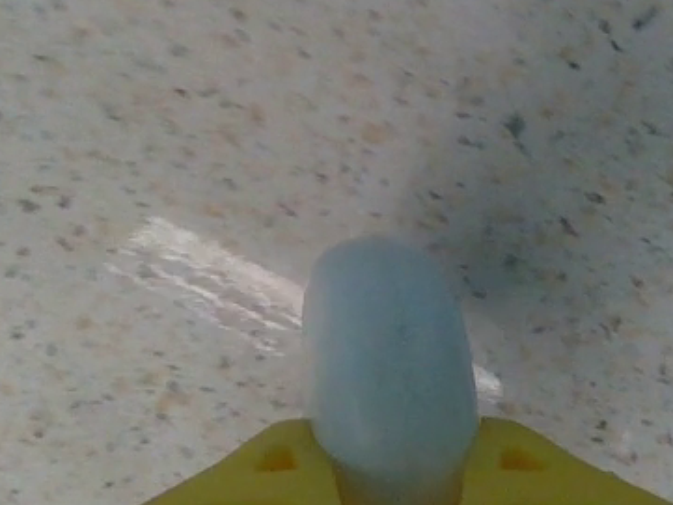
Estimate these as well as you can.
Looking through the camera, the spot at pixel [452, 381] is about 8.7 cm away.
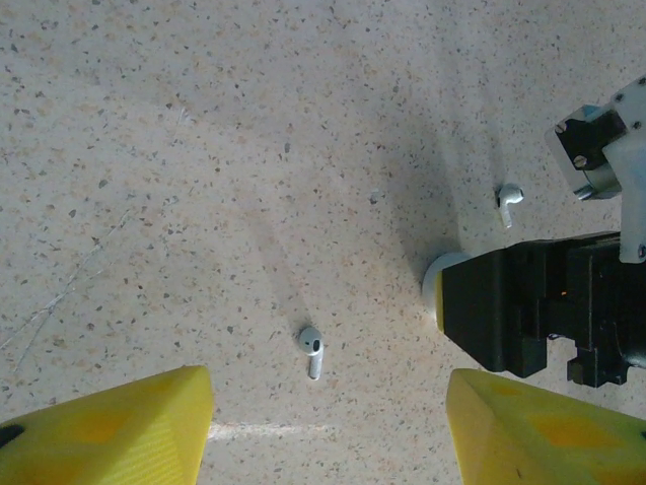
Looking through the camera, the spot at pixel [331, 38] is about 23.0 cm away.
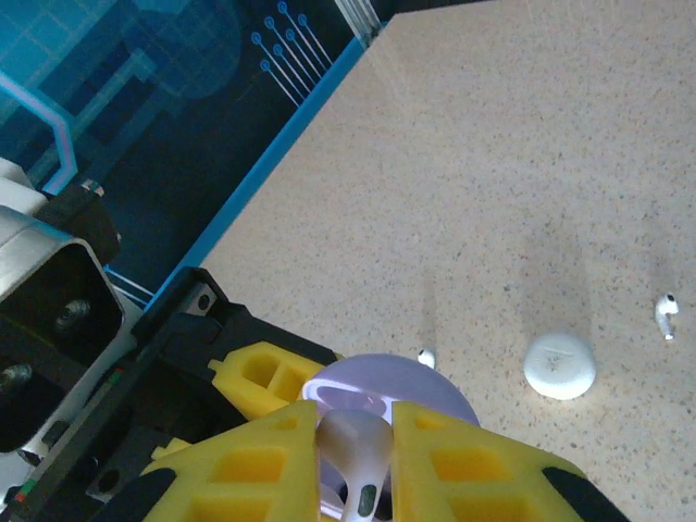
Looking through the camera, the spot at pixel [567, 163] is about 41.6 cm away.
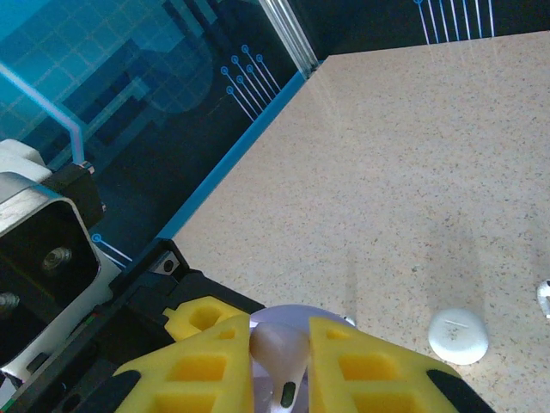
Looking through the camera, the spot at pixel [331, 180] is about 53.8 cm away.
